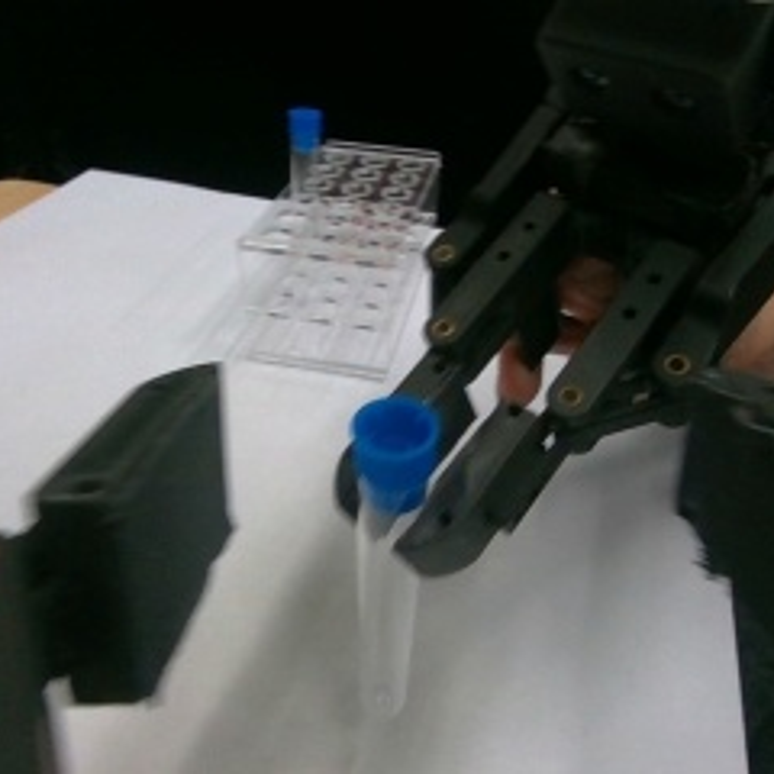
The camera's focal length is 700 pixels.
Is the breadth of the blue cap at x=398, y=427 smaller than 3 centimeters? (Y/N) Y
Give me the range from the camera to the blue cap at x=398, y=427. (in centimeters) That's 14.8 centimeters.
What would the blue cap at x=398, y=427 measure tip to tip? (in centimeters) Roughly 2.4 centimeters at its longest.
